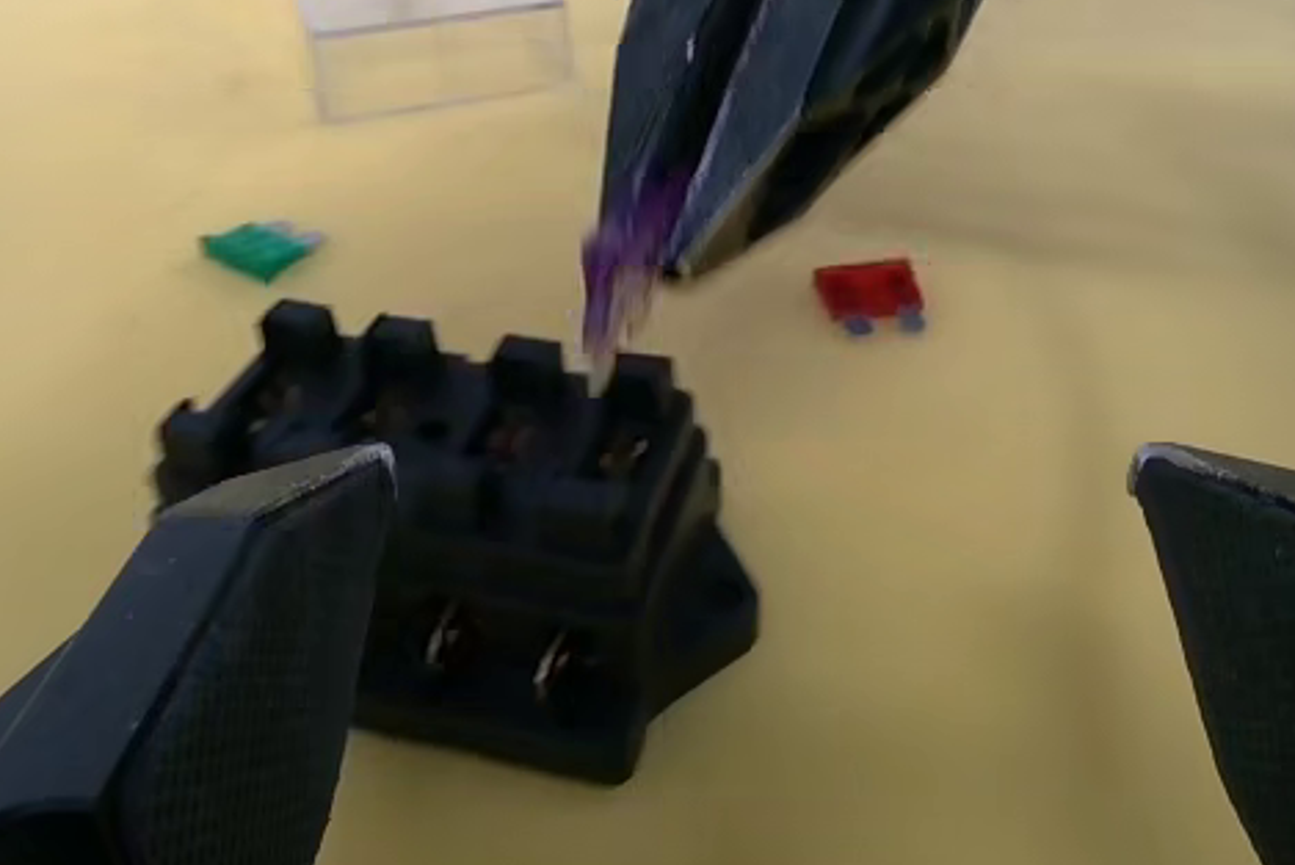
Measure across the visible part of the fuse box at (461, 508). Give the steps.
Actual size ≈ 5.3 cm
Opposite edges: (425, 742), (485, 360)
Apparent size = √((485 - 425)² + (742 - 360)²) = 387 px
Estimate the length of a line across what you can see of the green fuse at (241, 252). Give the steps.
Actual size ≈ 2.5 cm
Opposite edges: (202, 252), (313, 252)
Apparent size = 313 - 202 = 111 px
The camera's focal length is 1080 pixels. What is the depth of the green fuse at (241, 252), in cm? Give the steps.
Depth = focal length × actual size / apparent size = 1080 × 2.5 / 111 = 24.3 cm
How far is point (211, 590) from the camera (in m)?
0.07
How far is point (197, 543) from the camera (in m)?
0.07
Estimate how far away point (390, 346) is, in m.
0.15
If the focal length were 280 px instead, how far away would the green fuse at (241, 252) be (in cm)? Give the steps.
Depth = focal length × actual size / apparent size = 280 × 2.5 / 111 = 6.3 cm
